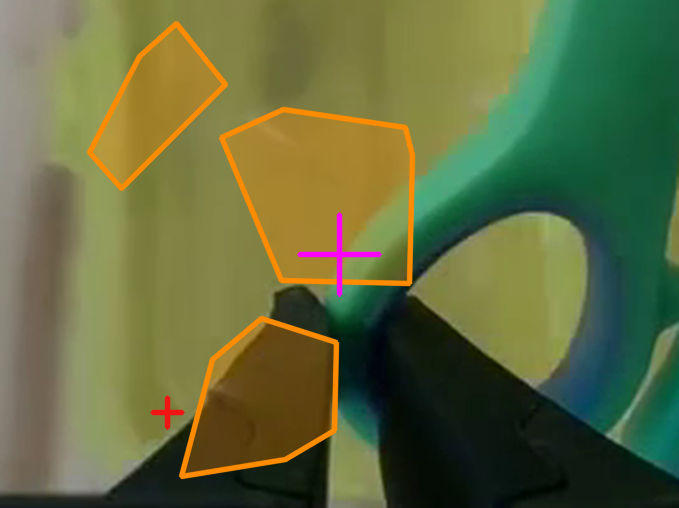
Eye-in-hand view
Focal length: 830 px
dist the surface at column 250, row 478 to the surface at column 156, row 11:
8.6 inches
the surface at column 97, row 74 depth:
9.9 inches
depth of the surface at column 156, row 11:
9.9 inches
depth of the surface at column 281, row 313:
3.9 inches
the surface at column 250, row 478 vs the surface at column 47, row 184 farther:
the surface at column 47, row 184
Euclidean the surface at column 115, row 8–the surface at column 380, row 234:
7.4 inches
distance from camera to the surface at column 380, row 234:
3.9 inches
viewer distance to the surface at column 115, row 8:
10.0 inches
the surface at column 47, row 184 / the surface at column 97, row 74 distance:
1.5 inches
